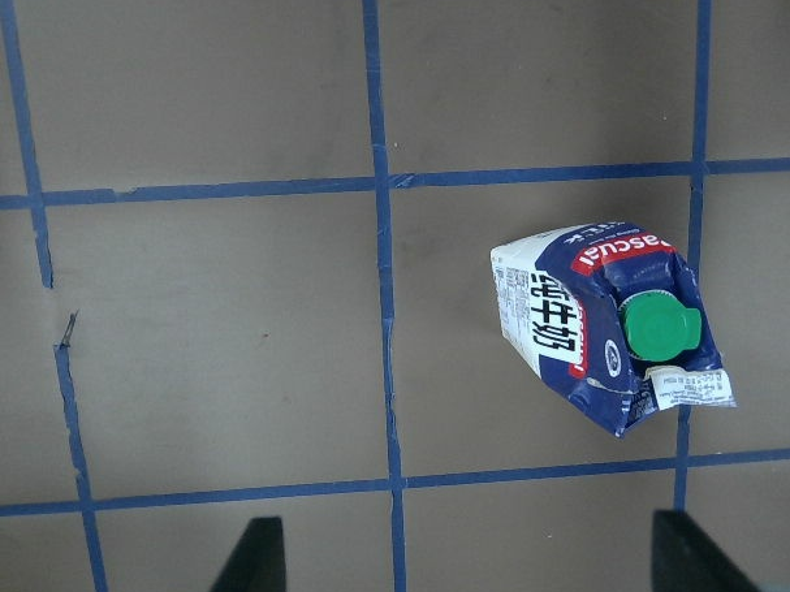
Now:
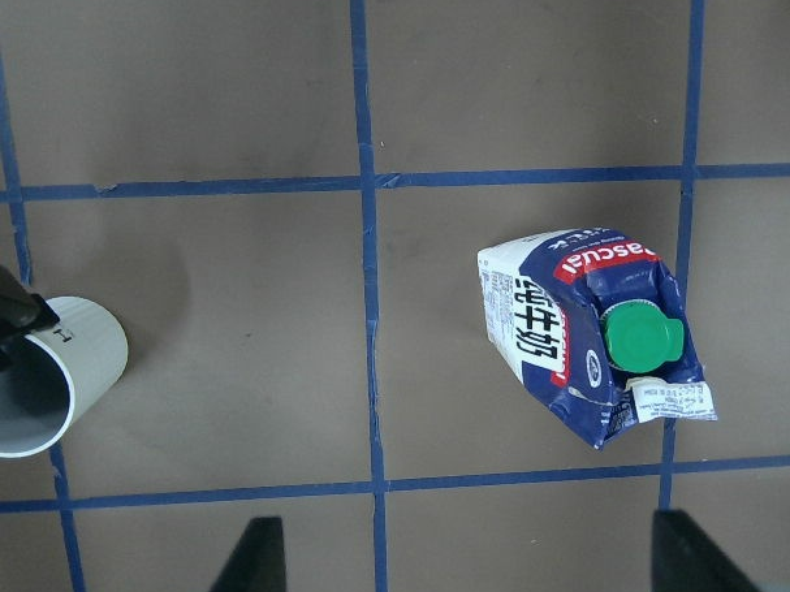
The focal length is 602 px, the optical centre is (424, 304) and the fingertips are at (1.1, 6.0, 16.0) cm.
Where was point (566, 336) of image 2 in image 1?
[584, 328]
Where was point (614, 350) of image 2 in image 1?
[633, 339]
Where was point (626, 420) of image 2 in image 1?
[646, 408]
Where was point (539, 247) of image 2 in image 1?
[554, 242]
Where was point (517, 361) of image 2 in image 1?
[534, 354]
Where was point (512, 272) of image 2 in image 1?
[527, 267]
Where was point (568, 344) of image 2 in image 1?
[585, 336]
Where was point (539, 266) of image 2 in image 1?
[556, 259]
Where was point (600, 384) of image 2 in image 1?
[620, 373]
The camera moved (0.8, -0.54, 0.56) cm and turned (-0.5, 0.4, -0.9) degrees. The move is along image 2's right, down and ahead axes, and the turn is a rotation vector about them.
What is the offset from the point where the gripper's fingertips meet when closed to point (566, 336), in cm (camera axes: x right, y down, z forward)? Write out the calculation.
Match in image 1: (584, 328)
Lens distortion: small
With the camera's turn undone = (584, 328) rotated by (0.5, -0.4, 0.9) degrees = (579, 325)
Disparity in x = 579 - 566 = 13 px
Pixels from centre = 579 - 424 = 155 px
Depth = (focal length × move right - pixels from centre × move ahead) / disparity = (602 × 0.8 - 155 × 0.56) / 13 = (481.6 - 86.8) / 13 = 394.8 / 13 = 30.4 cm
Right of the camera = (x - centre x) × depth / focal length = (566 - 424) × 30.4 / 602 = 7.2 cm
Down from the camera = (y - centre y) × depth / focal length = (336 - 304) × 30.4 / 602 = 1.6 cm
Offset = (right, down, depth) - fingertips = (7.2, 1.6, 30.4) - (1.1, 6.0, 16.0) = (6.1, -4.4, 14.4) cm
Between the fingers? no
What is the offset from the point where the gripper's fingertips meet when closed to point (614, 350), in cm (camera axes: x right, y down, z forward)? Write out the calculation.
Match in image 1: (633, 339)
Lens distortion: small
With the camera's turn undone = (633, 339) rotated by (0.5, -0.4, 0.9) degrees = (628, 337)
Disparity in x = 628 - 614 = 14 px
Pixels from centre = 628 - 424 = 204 px
Depth = (focal length × move right - pixels from centre × move ahead) / disparity = (602 × 0.8 - 204 × 0.56) / 14 = (481.6 - 114.24) / 14 = 367.36 / 14 = 26.2 cm
Right of the camera = (x - centre x) × depth / focal length = (614 - 424) × 26.2 / 602 = 8.3 cm
Down from the camera = (y - centre y) × depth / focal length = (350 - 304) × 26.2 / 602 = 2.0 cm
Offset = (right, down, depth) - fingertips = (8.3, 2.0, 26.2) - (1.1, 6.0, 16.0) = (7.2, -4.0, 10.2) cm
Between the fingers? no
